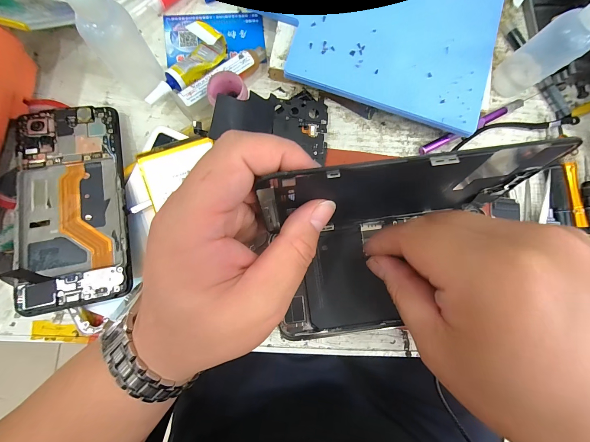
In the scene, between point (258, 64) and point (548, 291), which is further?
point (258, 64)

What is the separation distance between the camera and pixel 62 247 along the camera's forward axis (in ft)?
0.599

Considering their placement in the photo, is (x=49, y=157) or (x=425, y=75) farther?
(x=425, y=75)

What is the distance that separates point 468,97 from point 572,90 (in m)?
0.139

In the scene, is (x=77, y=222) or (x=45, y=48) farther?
(x=45, y=48)

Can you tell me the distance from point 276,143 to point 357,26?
0.184 meters

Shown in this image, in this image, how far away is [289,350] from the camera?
0.676ft

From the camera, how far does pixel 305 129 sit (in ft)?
0.734

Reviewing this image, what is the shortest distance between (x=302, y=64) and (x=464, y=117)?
0.472 ft

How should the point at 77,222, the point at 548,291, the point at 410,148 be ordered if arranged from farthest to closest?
the point at 410,148 > the point at 77,222 > the point at 548,291

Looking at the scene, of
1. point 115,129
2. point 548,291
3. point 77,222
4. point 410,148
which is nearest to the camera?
point 548,291

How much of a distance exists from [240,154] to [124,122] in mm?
180

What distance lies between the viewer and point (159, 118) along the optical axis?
0.736 feet

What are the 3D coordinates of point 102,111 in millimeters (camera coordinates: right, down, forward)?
(-156, -89, 208)

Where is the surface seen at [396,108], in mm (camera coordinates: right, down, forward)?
(86, -95, 217)

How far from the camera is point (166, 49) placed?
0.231m

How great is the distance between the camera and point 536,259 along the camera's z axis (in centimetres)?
8.8

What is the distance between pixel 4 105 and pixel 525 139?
43.9 centimetres

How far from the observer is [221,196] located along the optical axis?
0.104m

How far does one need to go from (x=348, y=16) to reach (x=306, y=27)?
3.9 cm

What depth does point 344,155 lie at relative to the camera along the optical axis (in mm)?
229

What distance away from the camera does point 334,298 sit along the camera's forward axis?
175 mm

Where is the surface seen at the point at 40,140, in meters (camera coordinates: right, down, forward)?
(-0.193, -0.061, 0.194)
